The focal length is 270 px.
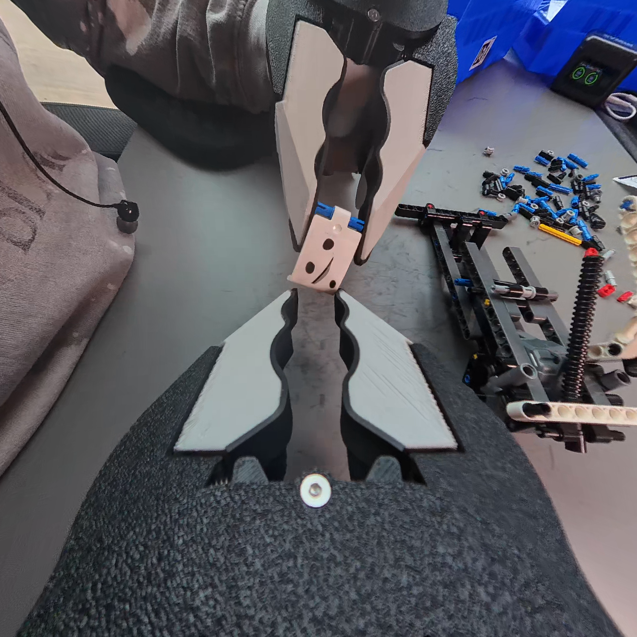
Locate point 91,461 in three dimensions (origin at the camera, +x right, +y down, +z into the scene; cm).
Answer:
(-11.5, 7.3, 13.6)

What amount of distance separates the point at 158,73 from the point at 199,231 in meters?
0.14

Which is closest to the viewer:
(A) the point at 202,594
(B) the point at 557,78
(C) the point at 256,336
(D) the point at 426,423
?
(A) the point at 202,594

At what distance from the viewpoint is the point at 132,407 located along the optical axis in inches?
5.87

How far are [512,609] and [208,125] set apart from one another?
1.037 feet

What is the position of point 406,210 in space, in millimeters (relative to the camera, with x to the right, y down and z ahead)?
(76, -93, 230)

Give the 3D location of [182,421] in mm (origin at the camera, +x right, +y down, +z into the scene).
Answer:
(-35, 26, 69)

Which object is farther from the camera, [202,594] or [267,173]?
[267,173]

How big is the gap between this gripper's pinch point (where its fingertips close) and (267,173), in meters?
0.16

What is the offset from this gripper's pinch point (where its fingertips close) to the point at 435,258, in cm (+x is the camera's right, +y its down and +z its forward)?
(9.9, -3.6, 7.3)

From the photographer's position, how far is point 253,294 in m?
0.19

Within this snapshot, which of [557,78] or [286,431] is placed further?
[557,78]

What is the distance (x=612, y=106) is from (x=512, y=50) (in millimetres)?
186

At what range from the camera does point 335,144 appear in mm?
183

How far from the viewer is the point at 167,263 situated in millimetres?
192

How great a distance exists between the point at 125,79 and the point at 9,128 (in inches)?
5.52

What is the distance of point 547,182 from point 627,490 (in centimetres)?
29.4

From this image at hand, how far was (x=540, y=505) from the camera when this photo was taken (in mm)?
53

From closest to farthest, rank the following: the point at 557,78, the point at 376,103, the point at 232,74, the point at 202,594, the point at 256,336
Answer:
the point at 202,594, the point at 256,336, the point at 376,103, the point at 232,74, the point at 557,78

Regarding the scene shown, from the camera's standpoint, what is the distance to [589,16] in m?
0.36

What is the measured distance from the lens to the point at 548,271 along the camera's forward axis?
23.6 cm

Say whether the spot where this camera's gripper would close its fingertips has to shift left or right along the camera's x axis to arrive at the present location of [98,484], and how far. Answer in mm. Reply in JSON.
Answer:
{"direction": "left", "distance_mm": 46}

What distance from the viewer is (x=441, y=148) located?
30.0cm

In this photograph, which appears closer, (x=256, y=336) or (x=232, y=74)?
(x=256, y=336)

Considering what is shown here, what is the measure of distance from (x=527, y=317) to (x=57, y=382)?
272 mm

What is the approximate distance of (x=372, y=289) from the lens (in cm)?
20.5

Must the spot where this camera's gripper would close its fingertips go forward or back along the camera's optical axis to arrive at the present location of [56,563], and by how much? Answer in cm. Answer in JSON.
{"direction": "back", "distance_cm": 3.5}
